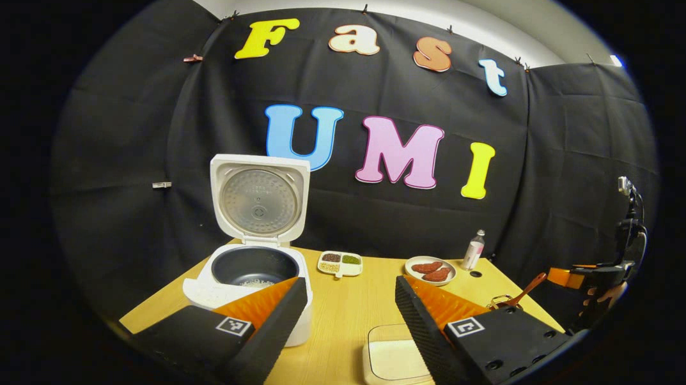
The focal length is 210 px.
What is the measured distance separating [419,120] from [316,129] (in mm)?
421

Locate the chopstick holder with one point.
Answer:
[501, 302]

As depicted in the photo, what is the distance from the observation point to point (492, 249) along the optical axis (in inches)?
33.45

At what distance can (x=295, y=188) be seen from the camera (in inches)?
18.54

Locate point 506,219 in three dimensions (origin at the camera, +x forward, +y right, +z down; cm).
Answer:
(81.5, 85.6, 17.0)

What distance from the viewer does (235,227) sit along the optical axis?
47.9 centimetres

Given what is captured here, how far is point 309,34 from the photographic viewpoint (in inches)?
26.35

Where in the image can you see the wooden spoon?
(530, 287)

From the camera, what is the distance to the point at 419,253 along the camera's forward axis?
86.0 centimetres

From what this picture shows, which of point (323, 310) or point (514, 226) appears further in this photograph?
point (514, 226)

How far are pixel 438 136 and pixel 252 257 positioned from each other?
0.83 meters

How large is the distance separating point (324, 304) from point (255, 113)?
0.85 metres

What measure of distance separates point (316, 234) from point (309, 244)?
0.07 m

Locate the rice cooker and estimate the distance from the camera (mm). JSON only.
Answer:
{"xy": [245, 271], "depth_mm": 459}

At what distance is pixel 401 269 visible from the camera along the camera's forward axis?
0.70m

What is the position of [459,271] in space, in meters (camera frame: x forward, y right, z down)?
(0.670, 0.465, 0.369)

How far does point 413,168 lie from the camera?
788 mm

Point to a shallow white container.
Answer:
(389, 357)

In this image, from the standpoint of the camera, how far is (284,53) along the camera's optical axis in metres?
0.70

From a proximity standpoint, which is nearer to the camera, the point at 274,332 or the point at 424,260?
the point at 274,332

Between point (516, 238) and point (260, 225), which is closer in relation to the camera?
point (260, 225)
